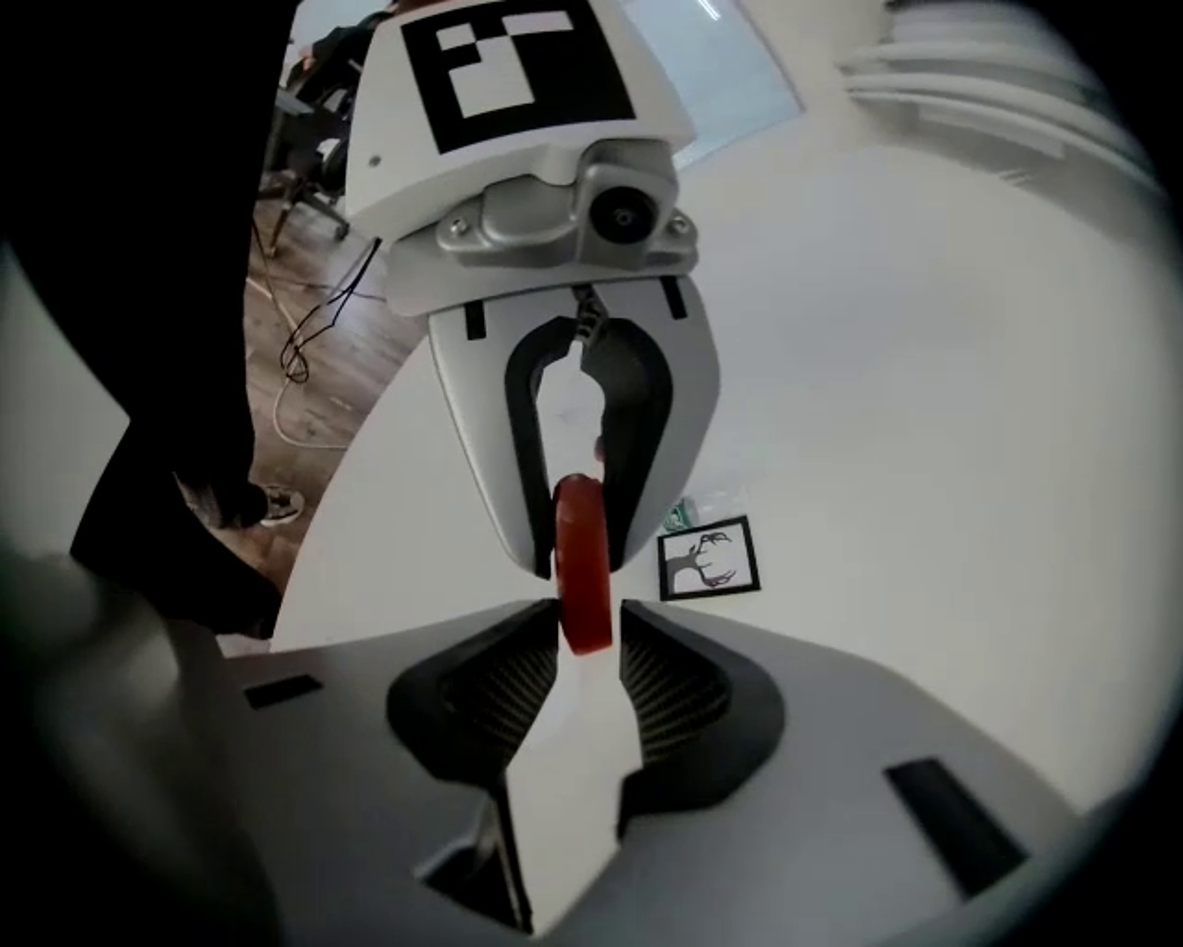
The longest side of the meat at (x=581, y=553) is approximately 5.8 cm.
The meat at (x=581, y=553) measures 1.7 cm across.
